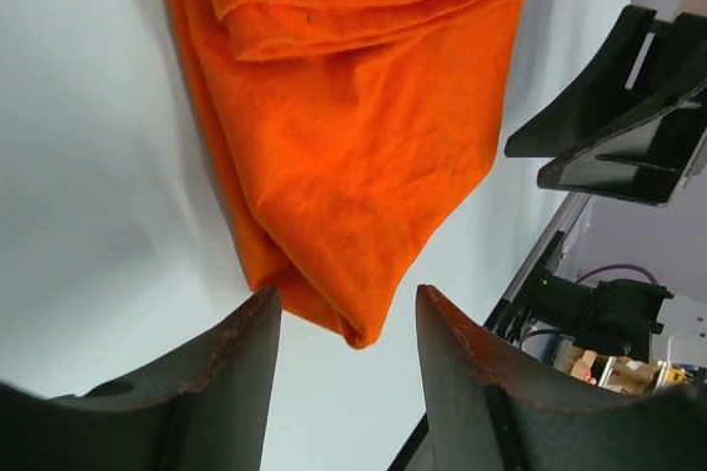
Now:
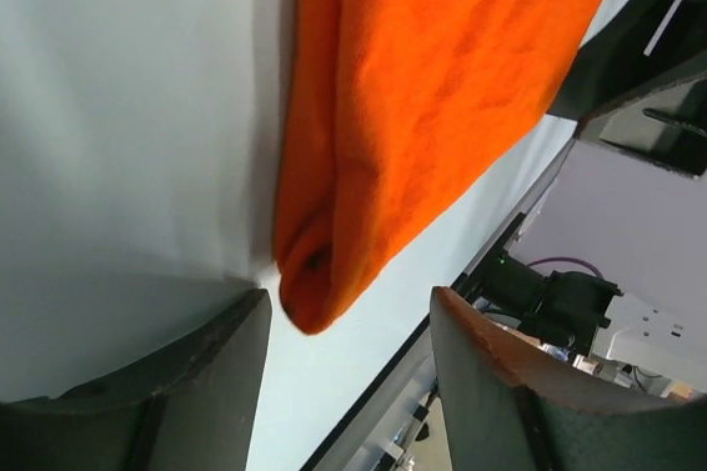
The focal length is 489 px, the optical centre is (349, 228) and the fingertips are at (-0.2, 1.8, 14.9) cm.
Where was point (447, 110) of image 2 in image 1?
[375, 193]
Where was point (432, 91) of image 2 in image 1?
[358, 184]
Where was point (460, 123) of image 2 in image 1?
[392, 197]
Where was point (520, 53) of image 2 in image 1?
[428, 134]
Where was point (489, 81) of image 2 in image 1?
[409, 161]
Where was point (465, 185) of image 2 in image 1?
[423, 237]
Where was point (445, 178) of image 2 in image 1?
[400, 237]
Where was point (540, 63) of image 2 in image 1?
[463, 130]
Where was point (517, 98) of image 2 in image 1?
[442, 163]
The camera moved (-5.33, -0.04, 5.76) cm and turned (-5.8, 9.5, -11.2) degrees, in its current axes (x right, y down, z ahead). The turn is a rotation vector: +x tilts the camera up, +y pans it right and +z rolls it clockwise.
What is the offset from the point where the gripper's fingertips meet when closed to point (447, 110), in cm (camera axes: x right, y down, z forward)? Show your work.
Same point in image 1: (375, 193)
Lens distortion: small
Corrected for the turn = (375, 193) rotated by (5.8, -9.5, 11.2) degrees = (305, 141)
Disparity in x = 305 - 447 = -142 px
Pixels from centre = 305 - 349 = -44 px
Depth = (focal length * move right - pixels from centre * move ahead) / disparity = (489 * (-5.33) - (-44) * 5.76) / (-142) = (-2606.37 - (-253.44)) / (-142) = -2352.93 / (-142) = 16.6 cm
Right of the camera = (x - centre x) * depth / focal length = (447 - 349) * 16.6 / 489 = 3.3 cm
Down from the camera = (y - centre y) * depth / focal length = (110 - 228) * 16.6 / 489 = -4.0 cm
Offset = (right, down, depth) - fingertips = (3.3, -4.0, 16.6) - (-0.2, 1.8, 14.9) = (3.5, -5.8, 1.7) cm
Between the fingers? no
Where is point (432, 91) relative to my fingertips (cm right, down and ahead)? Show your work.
Same point in image 1: (358, 184)
Lens distortion: small
Corrected for the turn = (358, 184) rotated by (5.8, -9.5, 11.2) degrees = (290, 128)
Disparity in x = 290 - 432 = -142 px
Pixels from centre = 290 - 349 = -59 px
Depth = (focal length * move right - pixels from centre * move ahead) / disparity = (489 * (-5.33) - (-59) * 5.76) / (-142) = (-2606.37 - (-339.84)) / (-142) = -2266.53 / (-142) = 16.0 cm
Right of the camera = (x - centre x) * depth / focal length = (432 - 349) * 16.0 / 489 = 2.7 cm
Down from the camera = (y - centre y) * depth / focal length = (91 - 228) * 16.0 / 489 = -4.5 cm
Offset = (right, down, depth) - fingertips = (2.7, -4.5, 16.0) - (-0.2, 1.8, 14.9) = (2.9, -6.3, 1.1) cm
Between the fingers? no
